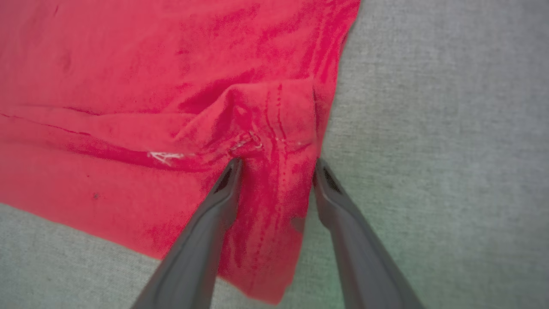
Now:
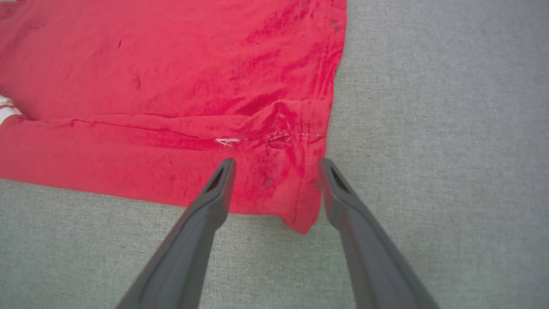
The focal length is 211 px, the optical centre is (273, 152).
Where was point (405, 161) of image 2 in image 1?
[452, 199]
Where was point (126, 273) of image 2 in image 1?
out of view
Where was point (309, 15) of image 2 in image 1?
out of view
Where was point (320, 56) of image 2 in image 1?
[322, 13]
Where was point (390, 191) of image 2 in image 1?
[421, 248]
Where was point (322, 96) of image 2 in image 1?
[318, 81]
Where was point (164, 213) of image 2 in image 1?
[89, 245]
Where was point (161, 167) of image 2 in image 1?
[85, 182]
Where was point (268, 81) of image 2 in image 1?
[236, 56]
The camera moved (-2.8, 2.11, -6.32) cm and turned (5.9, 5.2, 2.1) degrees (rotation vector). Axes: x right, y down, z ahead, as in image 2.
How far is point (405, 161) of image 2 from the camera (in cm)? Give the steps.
In image 1: (452, 199)
Lens distortion: too large to triangulate
Depth ≈ 15.9 cm
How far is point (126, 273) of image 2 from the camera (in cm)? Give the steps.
In image 1: out of view, so can't triangulate
Depth ≈ 15.9 cm
